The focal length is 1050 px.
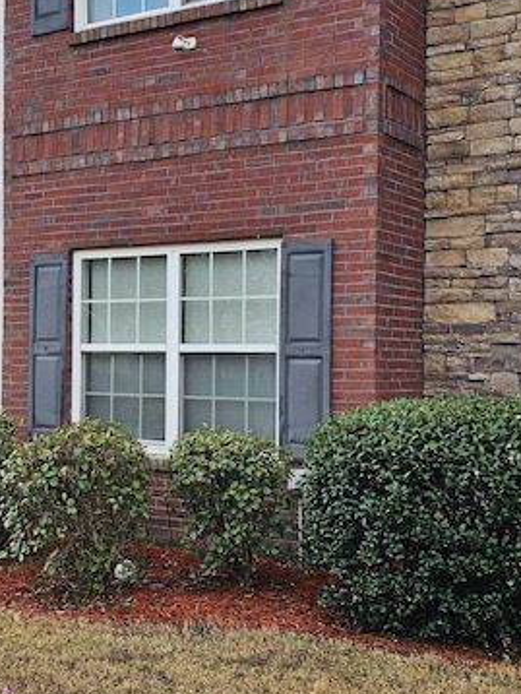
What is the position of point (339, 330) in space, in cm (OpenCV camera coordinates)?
(55, -12, 756)

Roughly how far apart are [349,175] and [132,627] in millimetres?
3477

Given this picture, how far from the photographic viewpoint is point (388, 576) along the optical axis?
19.8 ft

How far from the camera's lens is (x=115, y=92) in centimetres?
860

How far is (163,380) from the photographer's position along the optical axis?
27.6 ft

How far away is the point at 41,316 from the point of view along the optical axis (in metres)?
8.89

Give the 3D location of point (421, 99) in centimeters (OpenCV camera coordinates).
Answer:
(120, -187, 813)

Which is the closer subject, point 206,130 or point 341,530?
point 341,530

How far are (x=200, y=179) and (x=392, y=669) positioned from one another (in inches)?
165

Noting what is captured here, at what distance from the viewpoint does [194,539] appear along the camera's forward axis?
7.23 meters

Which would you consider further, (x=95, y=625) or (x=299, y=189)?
(x=299, y=189)

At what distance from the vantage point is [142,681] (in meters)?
5.07

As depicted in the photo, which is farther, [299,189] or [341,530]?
[299,189]

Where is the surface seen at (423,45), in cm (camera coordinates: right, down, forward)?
(122, -229, 816)

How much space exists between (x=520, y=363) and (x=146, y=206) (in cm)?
309

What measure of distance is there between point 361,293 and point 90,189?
8.56ft

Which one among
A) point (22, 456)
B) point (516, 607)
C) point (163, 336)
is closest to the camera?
point (516, 607)

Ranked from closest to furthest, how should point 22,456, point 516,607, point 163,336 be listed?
point 516,607 < point 22,456 < point 163,336

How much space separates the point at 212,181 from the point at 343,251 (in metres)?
1.26

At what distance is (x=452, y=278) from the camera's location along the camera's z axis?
26.4 ft

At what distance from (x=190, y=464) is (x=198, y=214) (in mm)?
2147

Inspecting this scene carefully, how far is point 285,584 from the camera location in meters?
7.30

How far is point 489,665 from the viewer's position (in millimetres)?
5547
